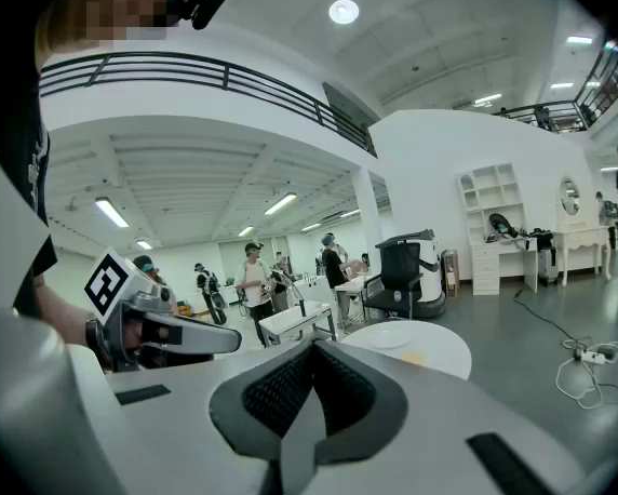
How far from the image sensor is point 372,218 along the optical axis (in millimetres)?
2510

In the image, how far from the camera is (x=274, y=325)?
138.8 cm

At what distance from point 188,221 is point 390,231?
5.858m

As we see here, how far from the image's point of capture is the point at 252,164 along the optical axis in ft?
7.441

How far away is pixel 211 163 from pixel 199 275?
99.94 inches

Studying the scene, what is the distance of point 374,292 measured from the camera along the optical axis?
7.514 feet

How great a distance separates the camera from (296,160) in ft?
8.145

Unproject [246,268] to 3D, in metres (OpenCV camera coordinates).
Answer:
(-0.900, 0.298, 2.268)

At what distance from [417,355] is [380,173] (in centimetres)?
340.3

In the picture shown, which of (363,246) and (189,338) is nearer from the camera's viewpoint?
(189,338)

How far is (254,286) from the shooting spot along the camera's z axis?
225.4 cm

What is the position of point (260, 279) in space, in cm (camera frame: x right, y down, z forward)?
(-70.3, 46.0, 229.9)

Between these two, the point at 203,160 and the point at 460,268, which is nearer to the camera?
the point at 203,160

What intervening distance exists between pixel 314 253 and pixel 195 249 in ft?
14.078

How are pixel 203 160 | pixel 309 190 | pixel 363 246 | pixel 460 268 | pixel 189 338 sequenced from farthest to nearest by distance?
pixel 363 246 > pixel 309 190 > pixel 460 268 > pixel 203 160 > pixel 189 338

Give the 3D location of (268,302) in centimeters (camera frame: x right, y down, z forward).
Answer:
(-63.9, 84.9, 243.0)

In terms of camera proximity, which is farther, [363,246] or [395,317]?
[363,246]

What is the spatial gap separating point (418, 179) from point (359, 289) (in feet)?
7.634

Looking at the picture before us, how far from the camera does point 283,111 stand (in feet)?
5.355

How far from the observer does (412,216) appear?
2.761 metres

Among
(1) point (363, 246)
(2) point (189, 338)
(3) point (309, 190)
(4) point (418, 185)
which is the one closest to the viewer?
(2) point (189, 338)

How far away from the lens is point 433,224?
2.478 metres

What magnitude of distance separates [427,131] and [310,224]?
4.155 m
